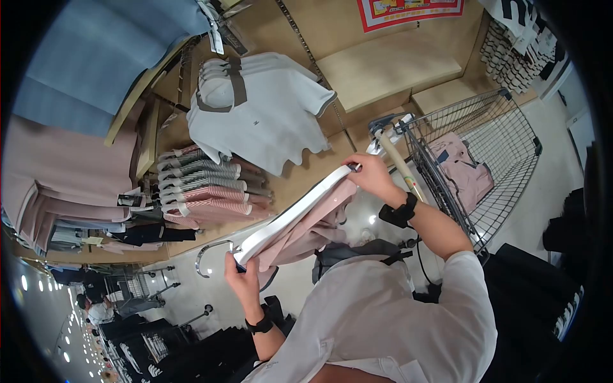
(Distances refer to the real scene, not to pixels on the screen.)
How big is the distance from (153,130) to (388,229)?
1474mm

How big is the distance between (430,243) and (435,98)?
4.115 ft

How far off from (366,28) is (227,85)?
2.075ft

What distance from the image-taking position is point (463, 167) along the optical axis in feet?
2.397

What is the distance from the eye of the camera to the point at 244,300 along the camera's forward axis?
33.5cm

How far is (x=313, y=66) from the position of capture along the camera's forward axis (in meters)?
0.738

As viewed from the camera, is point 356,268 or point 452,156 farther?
point 452,156

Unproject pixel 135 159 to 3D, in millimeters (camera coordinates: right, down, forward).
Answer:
(-590, -114, 500)

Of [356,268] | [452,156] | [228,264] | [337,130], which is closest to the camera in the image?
[228,264]

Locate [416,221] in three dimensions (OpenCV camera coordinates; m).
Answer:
(0.235, 0.062, 0.347)

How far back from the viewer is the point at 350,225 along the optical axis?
1.466 m

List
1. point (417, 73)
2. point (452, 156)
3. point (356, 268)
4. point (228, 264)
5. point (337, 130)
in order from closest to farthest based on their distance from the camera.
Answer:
1. point (228, 264)
2. point (356, 268)
3. point (417, 73)
4. point (452, 156)
5. point (337, 130)

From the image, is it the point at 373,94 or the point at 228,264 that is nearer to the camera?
the point at 228,264

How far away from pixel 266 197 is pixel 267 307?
999mm

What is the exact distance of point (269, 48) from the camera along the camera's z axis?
60.4cm

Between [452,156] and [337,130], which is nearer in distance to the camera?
[452,156]

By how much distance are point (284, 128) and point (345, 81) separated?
337mm

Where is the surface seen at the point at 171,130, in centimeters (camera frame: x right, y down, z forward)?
(-67.1, -31.7, 81.1)

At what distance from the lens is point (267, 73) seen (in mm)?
526

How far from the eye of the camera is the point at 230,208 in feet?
2.859

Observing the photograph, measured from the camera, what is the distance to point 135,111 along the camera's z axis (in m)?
0.481

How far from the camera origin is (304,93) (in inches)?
24.39

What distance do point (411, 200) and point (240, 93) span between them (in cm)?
56.0
